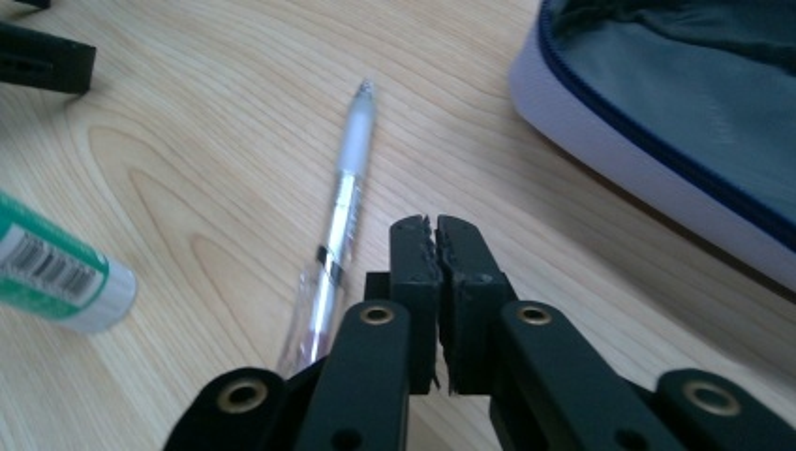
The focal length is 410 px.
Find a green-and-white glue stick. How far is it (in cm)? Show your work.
Pixel: (70, 286)
Edge pixels: (28, 311), (72, 237)
Apparent size = sqrt((72 - 28)^2 + (311 - 237)^2) = 86 px
Physical size: about 2.3 cm
Depth = focal length * physical size / apparent size = 410 * 2.3 / 86 = 11.0 cm
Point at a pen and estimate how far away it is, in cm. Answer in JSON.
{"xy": [316, 311], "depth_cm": 13.4}
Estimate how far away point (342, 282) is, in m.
0.139
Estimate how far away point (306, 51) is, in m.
0.202
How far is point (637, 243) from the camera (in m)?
0.136
